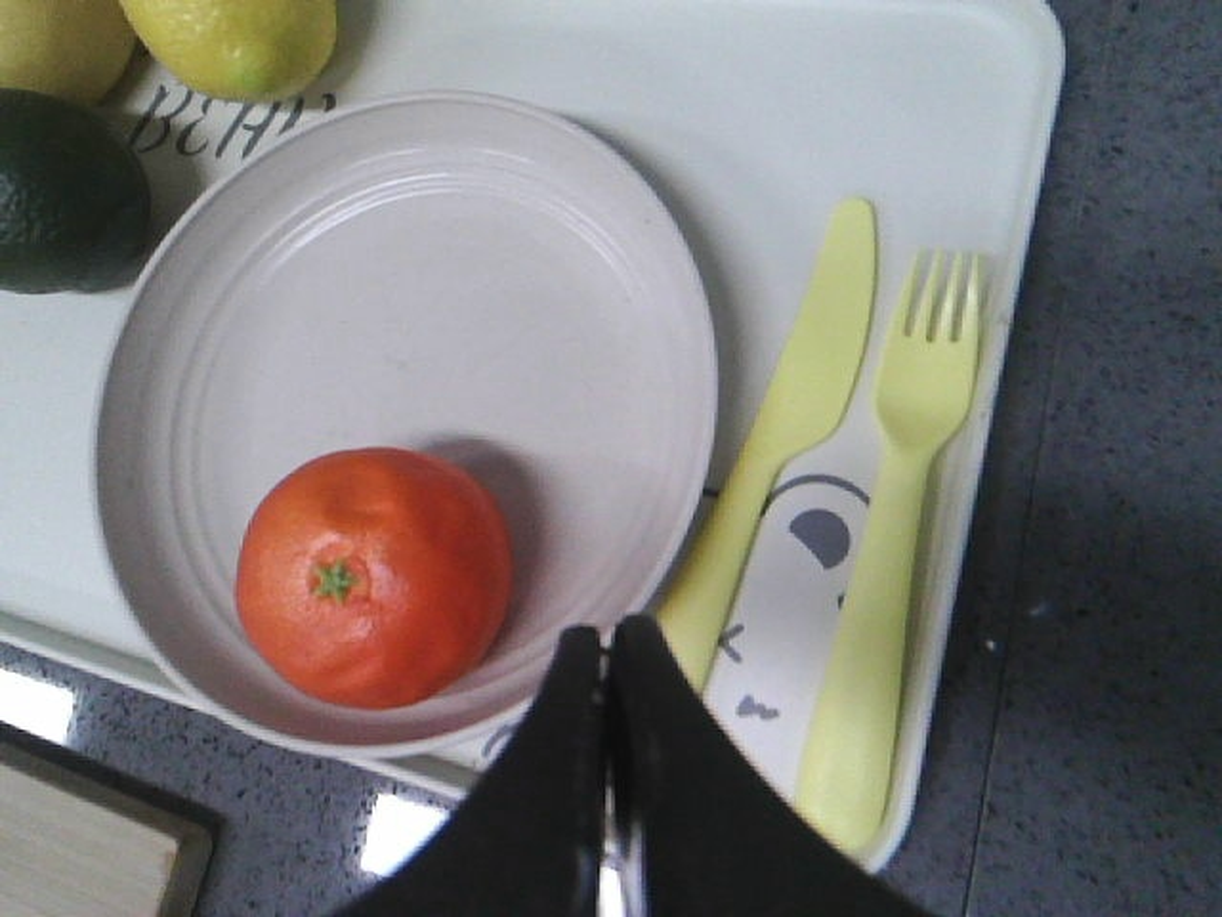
The actual distance between the orange at (x=375, y=564) and the plate at (x=440, y=272) is close to twelve centimetres.
The real-world width of the orange at (x=375, y=564) is close to seven centimetres.
The estimated depth of the tray from the camera is twenty-nine centimetres.
